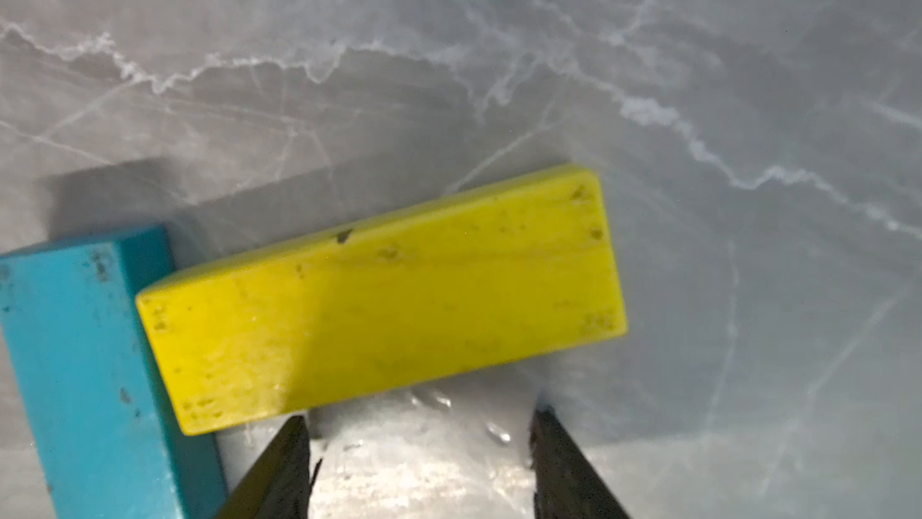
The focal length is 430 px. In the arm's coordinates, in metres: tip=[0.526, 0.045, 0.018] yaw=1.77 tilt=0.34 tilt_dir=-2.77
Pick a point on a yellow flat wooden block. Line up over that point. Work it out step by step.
Yellow flat wooden block: pixel (379, 299)
Spot straight below the gripper: (425, 427)
Gap right in the image ≈ -0.008 m
Gap up in the image ≈ 0.034 m
Image right, in the arm's axes = (cos(yaw), sin(yaw)) = (cos(1.77), sin(1.77)) = (-0.198, 0.980)
Image up, in the arm's axes = (-sin(yaw), cos(yaw)) = (-0.980, -0.198)
Move = gap right * image right + gap up * image up = -0.008 * (-0.198, 0.980) + 0.034 * (-0.980, -0.198) = (-0.032, -0.015) m
Goal = tip + move = (0.526, 0.045) + (-0.032, -0.015) = (0.494, 0.030) m
Length of the move = sqrt((-0.032)^2 + (-0.015)^2) = 0.035 m
Lined up to begin with (within 0.02 m)? 0.035 >= 0.02, so no
